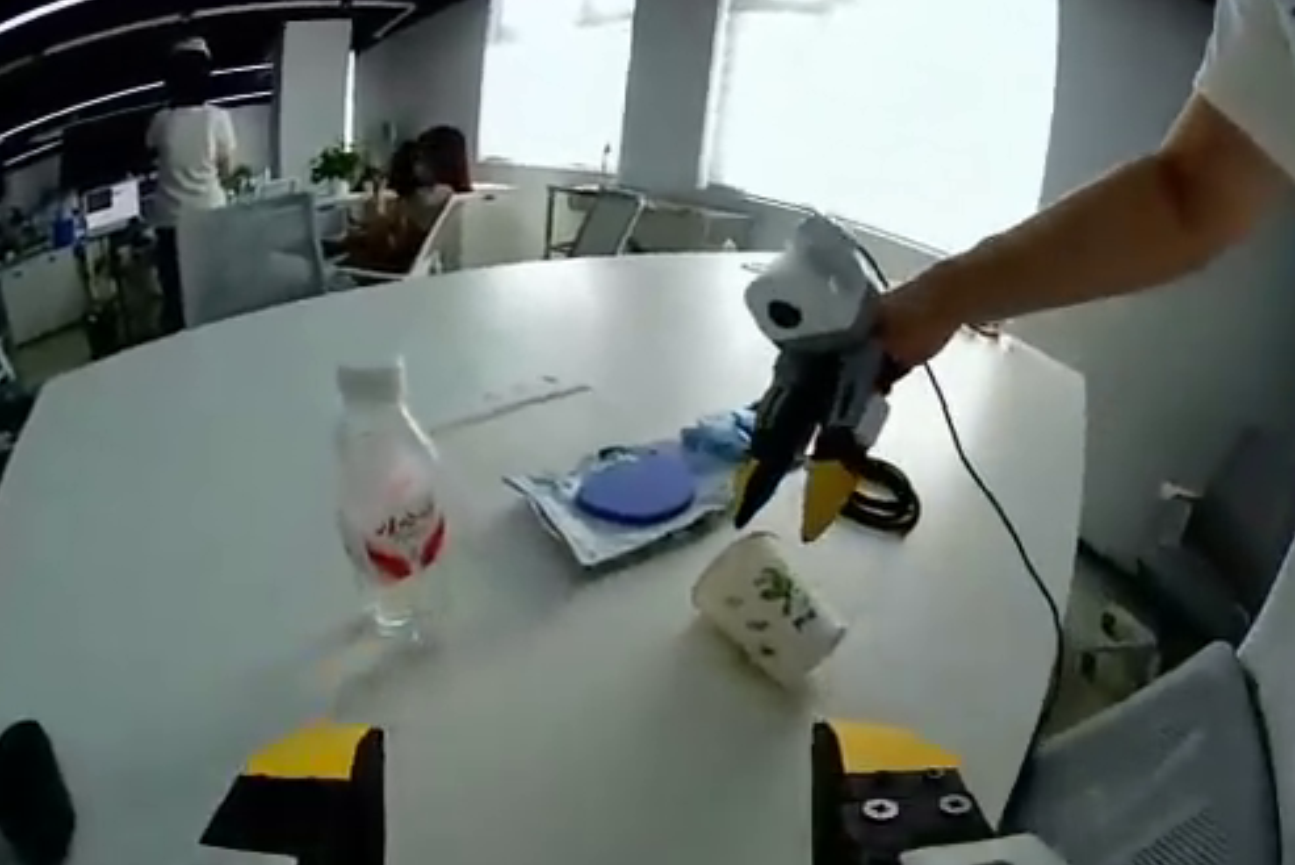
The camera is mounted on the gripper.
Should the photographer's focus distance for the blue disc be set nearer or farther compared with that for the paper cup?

farther

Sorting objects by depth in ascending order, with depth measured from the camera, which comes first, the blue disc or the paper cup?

the paper cup

